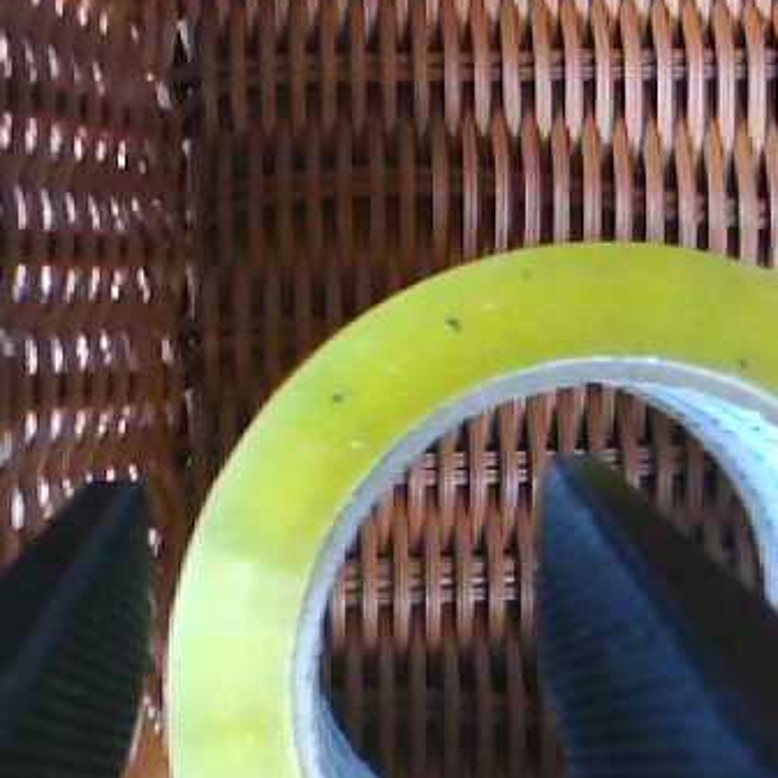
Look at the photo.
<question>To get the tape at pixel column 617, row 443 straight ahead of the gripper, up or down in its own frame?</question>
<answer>You'd move down.</answer>
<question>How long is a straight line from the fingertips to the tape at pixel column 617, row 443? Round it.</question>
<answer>The tape at pixel column 617, row 443 is 9 cm away.</answer>
